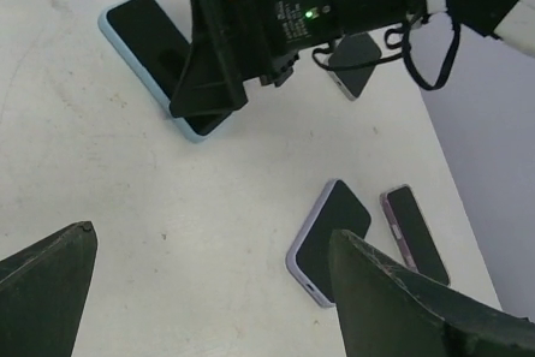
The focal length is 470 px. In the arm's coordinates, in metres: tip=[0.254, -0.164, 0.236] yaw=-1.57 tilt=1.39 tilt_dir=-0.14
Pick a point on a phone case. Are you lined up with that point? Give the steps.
Phone case: at (110, 33)
Spot straight below the gripper: (12, 325)
Offset right in the picture ≈ 0.028 m
Offset up in the picture ≈ 0.261 m
Picture right, in the arm's axes = (cos(yaw), sin(yaw)) = (cos(-1.57), sin(-1.57)) = (0.001, -1.000)
Picture up, in the arm's axes = (-sin(yaw), cos(yaw)) = (1.000, 0.001)
Move = offset right · picture right + offset up · picture up = 0.028 · (0.001, -1.000) + 0.261 · (1.000, 0.001) = (0.261, -0.028) m
New position = tip + move = (0.254, -0.164) + (0.261, -0.028) = (0.515, -0.192) m
Distance to move = √(0.261² + (-0.028)²) = 0.262 m
Lined up (within 0.02 m)? 0.262 ≥ 0.02, so no
